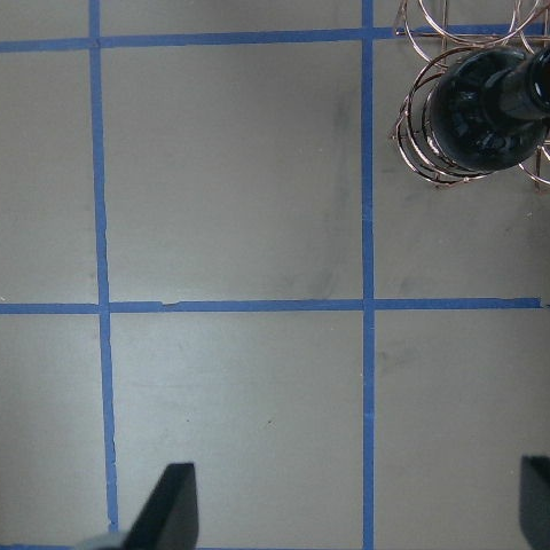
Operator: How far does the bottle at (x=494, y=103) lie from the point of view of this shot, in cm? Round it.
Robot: Around 27 centimeters
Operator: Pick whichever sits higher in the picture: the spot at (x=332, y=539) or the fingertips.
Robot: The fingertips
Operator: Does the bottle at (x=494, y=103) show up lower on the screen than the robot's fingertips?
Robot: No
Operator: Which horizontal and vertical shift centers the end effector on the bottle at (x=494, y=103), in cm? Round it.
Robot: 8 centimeters to the right, 14 centimeters up
